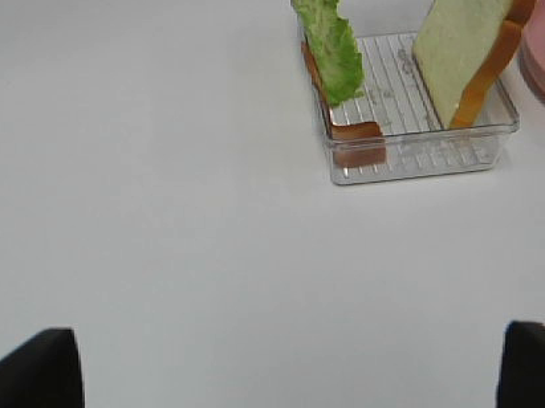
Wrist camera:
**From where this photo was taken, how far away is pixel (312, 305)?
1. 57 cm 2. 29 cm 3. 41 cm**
3

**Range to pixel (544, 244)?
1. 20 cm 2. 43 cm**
2

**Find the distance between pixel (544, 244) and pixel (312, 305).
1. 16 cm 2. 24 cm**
1

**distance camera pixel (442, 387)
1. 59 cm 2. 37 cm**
2

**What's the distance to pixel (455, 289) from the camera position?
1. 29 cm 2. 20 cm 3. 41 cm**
3

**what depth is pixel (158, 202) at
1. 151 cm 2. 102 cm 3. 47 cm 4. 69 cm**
3

